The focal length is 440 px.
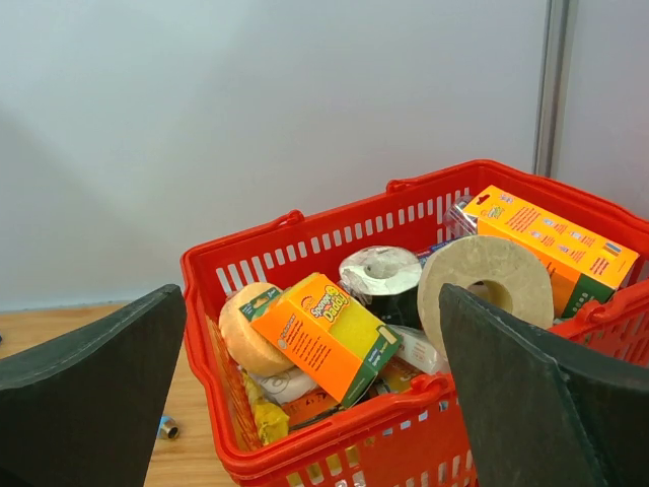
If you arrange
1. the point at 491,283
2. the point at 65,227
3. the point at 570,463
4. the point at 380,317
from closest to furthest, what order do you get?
the point at 570,463, the point at 491,283, the point at 380,317, the point at 65,227

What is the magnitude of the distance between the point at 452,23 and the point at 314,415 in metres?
0.570

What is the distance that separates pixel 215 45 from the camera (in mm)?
662

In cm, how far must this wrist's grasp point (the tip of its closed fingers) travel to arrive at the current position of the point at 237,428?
21.2

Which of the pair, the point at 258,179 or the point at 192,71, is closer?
the point at 192,71

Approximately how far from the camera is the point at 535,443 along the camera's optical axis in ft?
0.277

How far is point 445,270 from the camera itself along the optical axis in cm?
36.8

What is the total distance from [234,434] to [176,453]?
1.073ft

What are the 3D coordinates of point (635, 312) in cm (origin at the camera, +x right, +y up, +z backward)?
(24.4, -5.4, -34.5)

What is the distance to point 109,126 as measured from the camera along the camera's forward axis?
2.399 ft

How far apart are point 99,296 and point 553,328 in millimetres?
875

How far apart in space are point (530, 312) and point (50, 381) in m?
0.353

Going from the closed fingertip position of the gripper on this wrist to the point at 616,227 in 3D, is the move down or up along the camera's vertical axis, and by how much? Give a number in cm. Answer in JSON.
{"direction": "up", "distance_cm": 3.3}

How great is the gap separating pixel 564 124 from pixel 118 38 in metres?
0.695

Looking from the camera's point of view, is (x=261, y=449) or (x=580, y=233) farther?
(x=580, y=233)

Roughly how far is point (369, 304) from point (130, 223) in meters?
0.539

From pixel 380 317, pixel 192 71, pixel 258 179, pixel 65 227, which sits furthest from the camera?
pixel 65 227

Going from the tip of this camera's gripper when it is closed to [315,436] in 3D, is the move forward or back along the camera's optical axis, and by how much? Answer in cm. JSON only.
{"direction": "forward", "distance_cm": 12.1}

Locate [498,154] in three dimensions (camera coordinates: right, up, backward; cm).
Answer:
(29.0, 14.8, -72.9)

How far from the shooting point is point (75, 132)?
0.739m

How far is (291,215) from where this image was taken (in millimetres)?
551

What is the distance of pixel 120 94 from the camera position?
70.5 cm

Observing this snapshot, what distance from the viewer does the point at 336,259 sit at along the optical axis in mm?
592

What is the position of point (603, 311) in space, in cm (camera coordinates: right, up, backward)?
(21.0, -5.1, -33.0)

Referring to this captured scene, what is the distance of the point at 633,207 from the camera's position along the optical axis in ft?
1.664

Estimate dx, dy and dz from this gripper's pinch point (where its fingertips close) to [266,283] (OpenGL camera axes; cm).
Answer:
(-6.3, -3.2, -39.1)

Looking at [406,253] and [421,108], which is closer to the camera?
[406,253]
